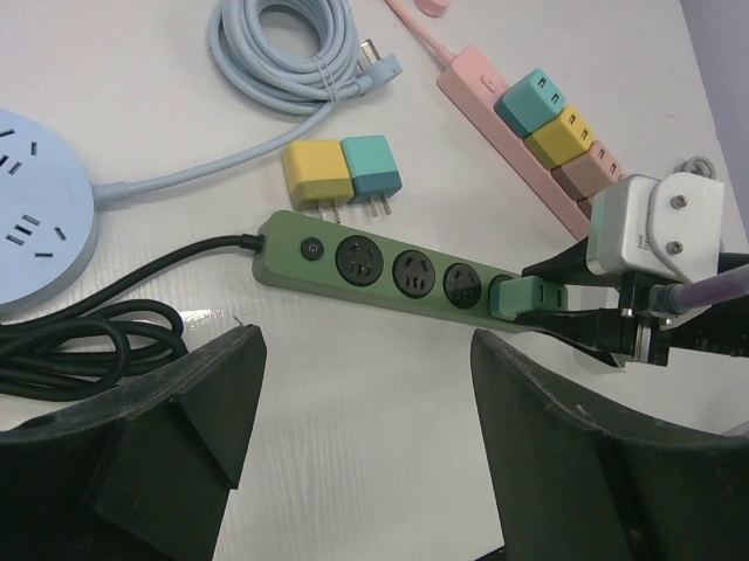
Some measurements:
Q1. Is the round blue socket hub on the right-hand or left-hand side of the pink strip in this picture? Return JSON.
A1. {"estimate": "left"}

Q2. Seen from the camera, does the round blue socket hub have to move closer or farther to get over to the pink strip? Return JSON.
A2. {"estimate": "farther"}

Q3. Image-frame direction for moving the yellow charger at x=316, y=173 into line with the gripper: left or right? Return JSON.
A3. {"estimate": "right"}

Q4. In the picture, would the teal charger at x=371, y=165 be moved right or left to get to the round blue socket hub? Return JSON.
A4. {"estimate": "left"}

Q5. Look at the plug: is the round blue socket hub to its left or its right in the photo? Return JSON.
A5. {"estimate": "left"}

